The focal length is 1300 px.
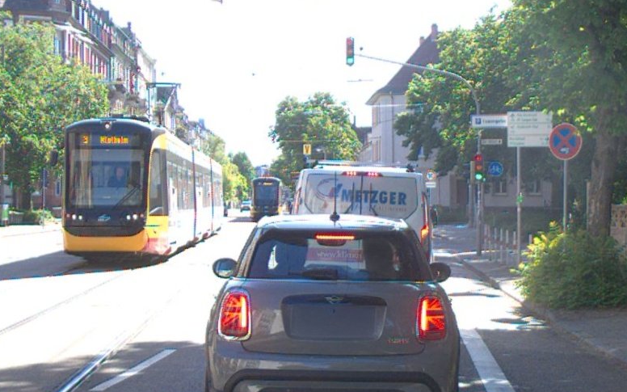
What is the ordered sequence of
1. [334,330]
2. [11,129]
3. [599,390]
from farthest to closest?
[11,129] → [599,390] → [334,330]

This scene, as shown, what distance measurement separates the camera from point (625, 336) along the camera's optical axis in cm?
1616

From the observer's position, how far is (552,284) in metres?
20.5

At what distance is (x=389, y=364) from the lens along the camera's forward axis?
26.9ft

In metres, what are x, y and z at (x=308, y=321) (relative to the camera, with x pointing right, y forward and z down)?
(-0.03, 8.37, 0.76)

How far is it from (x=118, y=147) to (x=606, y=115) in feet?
47.4

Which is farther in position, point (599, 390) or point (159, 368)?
point (159, 368)

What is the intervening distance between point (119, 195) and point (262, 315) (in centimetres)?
2372

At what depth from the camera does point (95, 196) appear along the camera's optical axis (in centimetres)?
3194

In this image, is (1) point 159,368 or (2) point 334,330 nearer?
(2) point 334,330

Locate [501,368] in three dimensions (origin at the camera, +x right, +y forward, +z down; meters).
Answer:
(1.85, 12.81, 1.62)

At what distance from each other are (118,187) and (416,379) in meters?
25.1

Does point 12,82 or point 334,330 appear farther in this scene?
point 12,82

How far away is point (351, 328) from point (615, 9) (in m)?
13.8

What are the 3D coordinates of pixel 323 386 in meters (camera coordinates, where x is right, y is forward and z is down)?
(0.07, 8.13, 1.13)

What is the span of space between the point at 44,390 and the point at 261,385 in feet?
10.5

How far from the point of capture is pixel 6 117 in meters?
71.4

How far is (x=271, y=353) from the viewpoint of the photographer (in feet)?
27.2

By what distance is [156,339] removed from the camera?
1482 cm

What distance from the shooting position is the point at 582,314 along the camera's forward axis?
19.2 m

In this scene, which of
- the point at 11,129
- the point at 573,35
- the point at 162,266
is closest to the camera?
the point at 573,35

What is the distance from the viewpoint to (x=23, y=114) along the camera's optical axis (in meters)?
78.1

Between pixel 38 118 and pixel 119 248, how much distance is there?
165 feet
